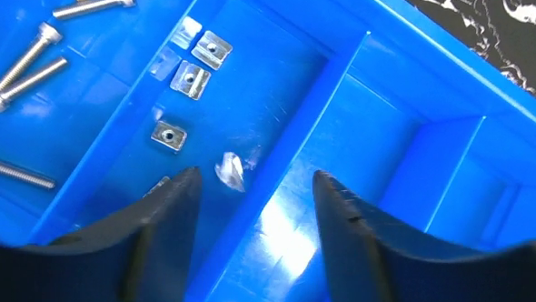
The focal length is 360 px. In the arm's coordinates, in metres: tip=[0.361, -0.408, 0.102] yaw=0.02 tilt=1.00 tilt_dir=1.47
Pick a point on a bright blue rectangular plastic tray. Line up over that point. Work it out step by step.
Bright blue rectangular plastic tray: at (339, 81)
Going straight down, the gripper lands at: (235, 179)
Offset right in the image ≈ 0.046 m
Offset up in the image ≈ 0.051 m
Image right, in the arm's axes = (cos(yaw), sin(yaw)) = (cos(0.02), sin(0.02)) = (1.000, 0.020)
Image up, in the arm's axes = (-sin(yaw), cos(yaw)) = (-0.020, 1.000)
Move = offset right × image right + offset up × image up = 0.046 × (1.000, 0.020) + 0.051 × (-0.020, 1.000) = (0.045, 0.052) m
Target = tip + move = (0.361, -0.408) + (0.045, 0.052) = (0.406, -0.356) m
Distance to move = √(0.045² + 0.052²) = 0.069 m
Lined up already (within 0.02 m)? 0.069 ≥ 0.02, so no
